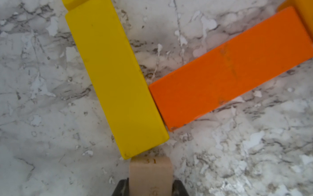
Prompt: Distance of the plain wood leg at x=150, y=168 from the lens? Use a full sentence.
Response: The depth of the plain wood leg at x=150, y=168 is 86 mm.

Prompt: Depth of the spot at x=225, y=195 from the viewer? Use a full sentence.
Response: The z-distance from the camera to the spot at x=225, y=195 is 103 mm.

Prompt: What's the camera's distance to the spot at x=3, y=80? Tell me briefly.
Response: The depth of the spot at x=3, y=80 is 105 mm.

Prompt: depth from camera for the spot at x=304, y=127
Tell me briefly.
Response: The spot at x=304, y=127 is at a depth of 103 mm.

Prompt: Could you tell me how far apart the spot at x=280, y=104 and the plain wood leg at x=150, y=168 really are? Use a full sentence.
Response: Measured point to point, the spot at x=280, y=104 and the plain wood leg at x=150, y=168 are 93 mm apart.

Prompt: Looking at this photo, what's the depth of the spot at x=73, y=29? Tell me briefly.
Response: The spot at x=73, y=29 is at a depth of 90 mm.

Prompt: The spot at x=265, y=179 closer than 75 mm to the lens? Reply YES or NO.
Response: NO

